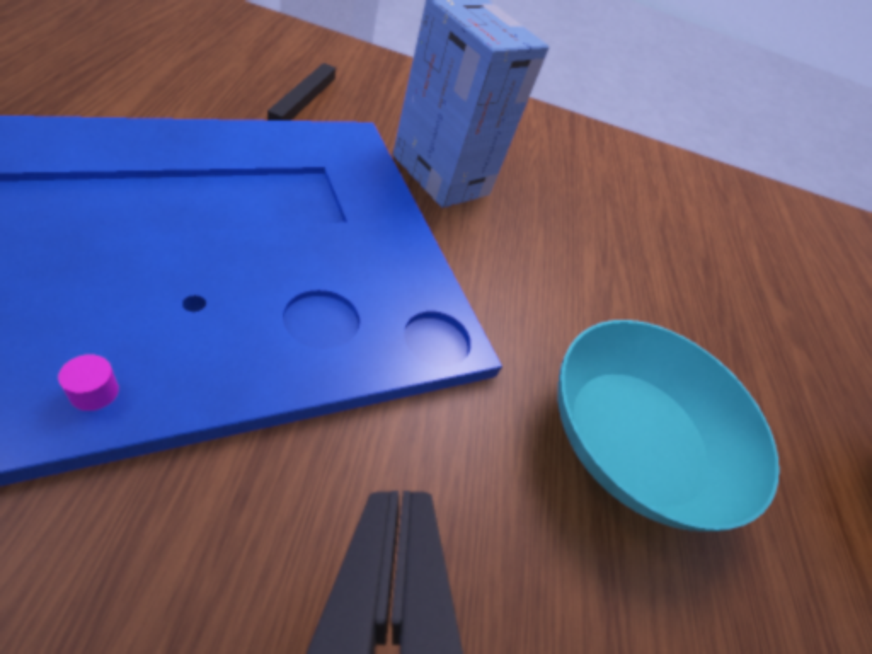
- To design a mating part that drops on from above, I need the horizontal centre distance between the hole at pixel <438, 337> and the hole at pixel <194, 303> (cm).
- 10.1 centimetres
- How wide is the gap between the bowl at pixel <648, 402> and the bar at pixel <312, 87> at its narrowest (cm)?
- 21.3 centimetres
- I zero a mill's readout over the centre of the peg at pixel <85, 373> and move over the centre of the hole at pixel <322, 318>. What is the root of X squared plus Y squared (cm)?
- 8.4 centimetres
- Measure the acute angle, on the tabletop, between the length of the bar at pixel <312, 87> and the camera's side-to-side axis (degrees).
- 73 deg
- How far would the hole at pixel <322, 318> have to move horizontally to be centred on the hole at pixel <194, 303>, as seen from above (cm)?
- 5.0 centimetres
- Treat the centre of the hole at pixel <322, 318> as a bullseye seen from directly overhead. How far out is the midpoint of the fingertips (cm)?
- 9.4 centimetres
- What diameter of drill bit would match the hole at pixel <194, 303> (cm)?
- 0.9 centimetres
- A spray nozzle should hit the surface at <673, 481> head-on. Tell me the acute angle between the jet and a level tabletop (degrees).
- 90 deg
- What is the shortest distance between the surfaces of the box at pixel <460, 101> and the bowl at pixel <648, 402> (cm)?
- 11.5 centimetres
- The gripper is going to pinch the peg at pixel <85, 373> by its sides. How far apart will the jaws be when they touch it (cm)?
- 1.4 centimetres
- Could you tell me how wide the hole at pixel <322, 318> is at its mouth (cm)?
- 3.2 centimetres
